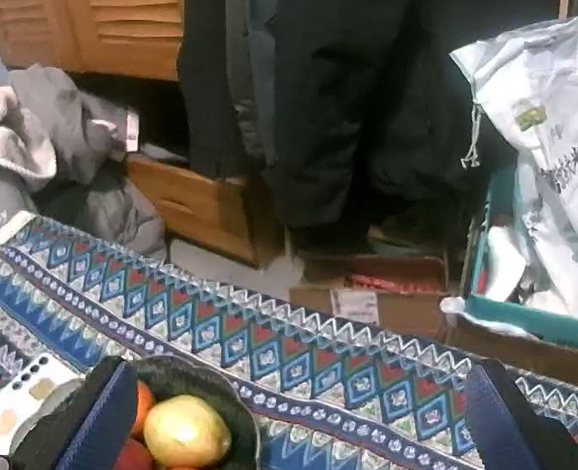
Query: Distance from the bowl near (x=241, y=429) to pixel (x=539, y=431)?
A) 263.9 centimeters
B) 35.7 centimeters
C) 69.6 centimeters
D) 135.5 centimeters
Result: B)
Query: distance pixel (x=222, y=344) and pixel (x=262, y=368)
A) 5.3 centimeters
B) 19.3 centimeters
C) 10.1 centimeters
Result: A)
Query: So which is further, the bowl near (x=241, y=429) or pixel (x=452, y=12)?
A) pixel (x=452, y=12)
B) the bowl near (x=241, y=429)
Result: A)
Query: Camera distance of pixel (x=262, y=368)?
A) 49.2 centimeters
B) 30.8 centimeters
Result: A)
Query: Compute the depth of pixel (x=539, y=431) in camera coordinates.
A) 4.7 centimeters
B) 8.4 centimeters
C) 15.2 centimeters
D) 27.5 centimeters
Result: B)
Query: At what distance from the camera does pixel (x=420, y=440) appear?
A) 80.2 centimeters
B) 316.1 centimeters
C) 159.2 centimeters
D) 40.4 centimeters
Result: D)
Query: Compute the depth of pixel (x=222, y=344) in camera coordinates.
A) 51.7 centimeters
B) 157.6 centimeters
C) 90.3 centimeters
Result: A)
